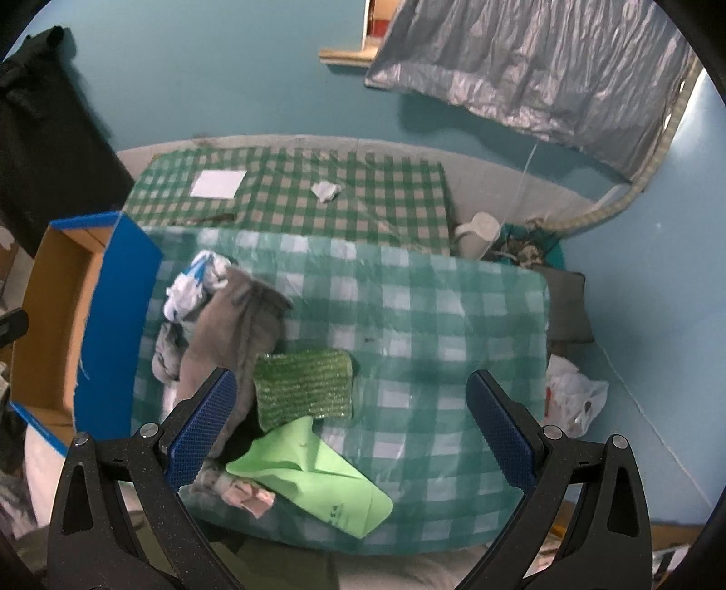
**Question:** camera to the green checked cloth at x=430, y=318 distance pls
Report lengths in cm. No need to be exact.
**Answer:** About 34 centimetres from the camera.

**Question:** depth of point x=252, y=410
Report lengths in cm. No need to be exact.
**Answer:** Somewhere near 26 centimetres.

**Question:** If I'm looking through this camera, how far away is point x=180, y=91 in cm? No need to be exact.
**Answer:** Point x=180, y=91 sits about 62 centimetres away.

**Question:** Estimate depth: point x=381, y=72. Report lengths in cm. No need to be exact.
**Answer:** About 50 centimetres from the camera.

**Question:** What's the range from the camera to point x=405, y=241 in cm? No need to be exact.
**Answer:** Roughly 76 centimetres from the viewpoint.

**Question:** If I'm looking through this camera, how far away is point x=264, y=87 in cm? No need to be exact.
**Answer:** It's 64 centimetres away.

